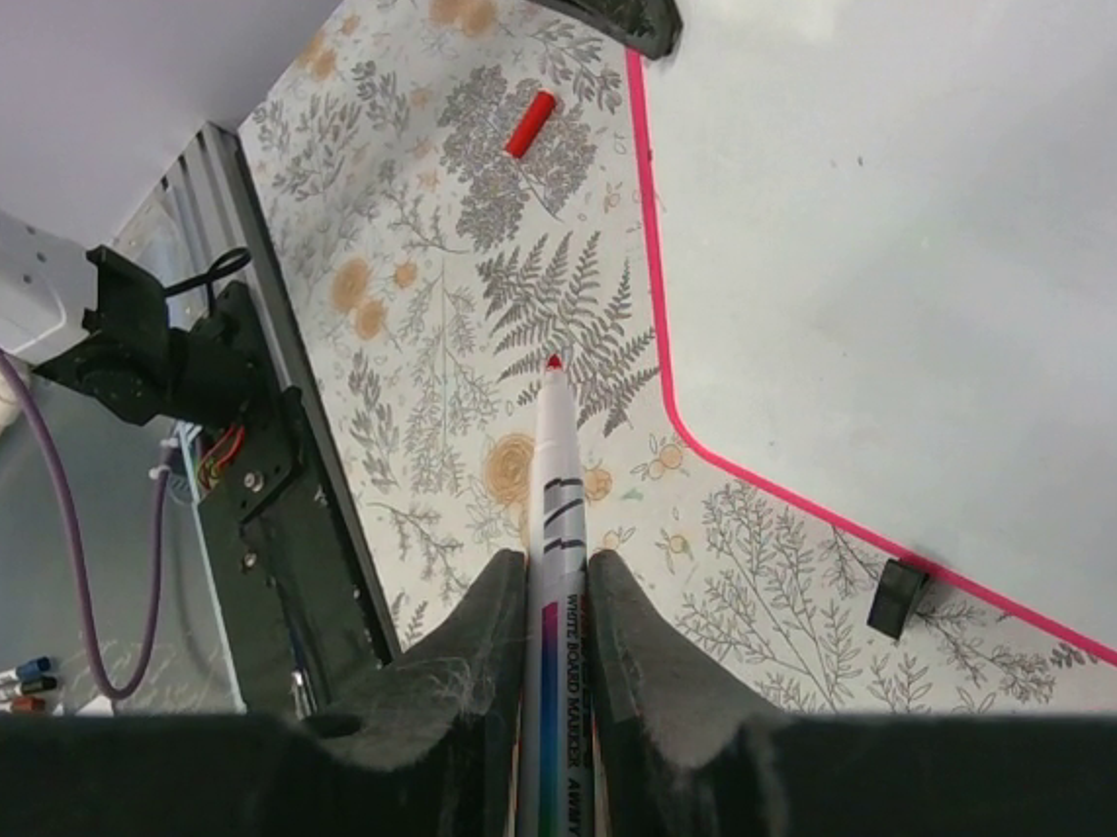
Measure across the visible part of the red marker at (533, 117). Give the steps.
Actual size ≈ 4.3 cm
Edge pixels: (510, 155), (549, 94)
Size in pixels = √((549 − 510)² + (155 − 94)²) = 72 px
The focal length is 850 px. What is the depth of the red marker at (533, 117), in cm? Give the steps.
Distance from the camera = focal length × actual size / size in pixels = 850 × 4.3 / 72 = 50.8 cm
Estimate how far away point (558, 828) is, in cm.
10.4
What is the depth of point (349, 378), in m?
0.57
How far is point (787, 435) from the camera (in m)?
0.34
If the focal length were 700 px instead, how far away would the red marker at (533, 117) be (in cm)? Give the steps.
Distance from the camera = focal length × actual size / size in pixels = 700 × 4.3 / 72 = 41.8 cm
